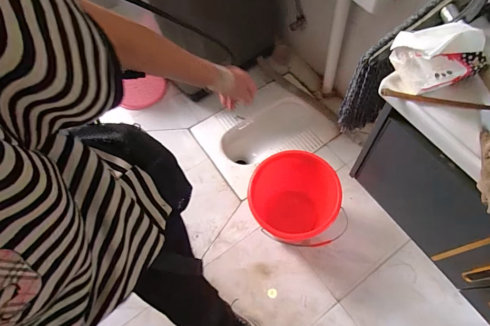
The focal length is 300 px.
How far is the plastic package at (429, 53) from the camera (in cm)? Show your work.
Endpoints: (385, 78), (485, 59)
Actual size ≈ 16.8 cm
Apparent size = √((485 − 385)² + (78 − 59)²) = 102 px
Depth = focal length × actual size / apparent size = 300 × 16.8 / 102 = 49.4 cm
